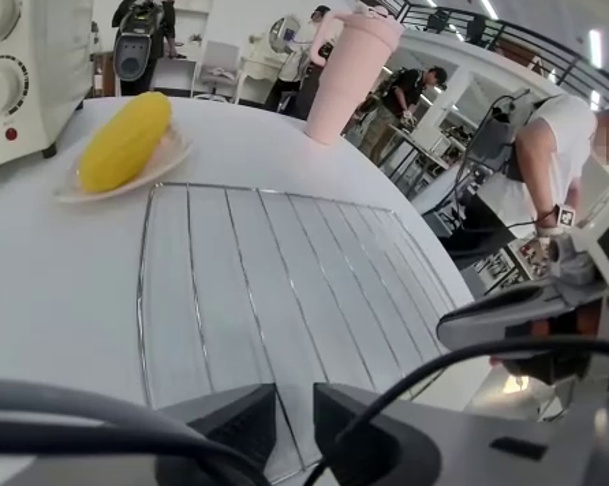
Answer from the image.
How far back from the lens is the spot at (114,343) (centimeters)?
7.3 cm.

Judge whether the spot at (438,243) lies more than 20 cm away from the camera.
Yes.

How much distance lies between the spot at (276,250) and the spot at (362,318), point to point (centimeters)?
9.0 cm.

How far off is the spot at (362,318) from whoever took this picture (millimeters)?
157 mm.

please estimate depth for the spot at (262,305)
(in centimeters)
12.8 cm.

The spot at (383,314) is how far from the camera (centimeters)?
16.9 cm.

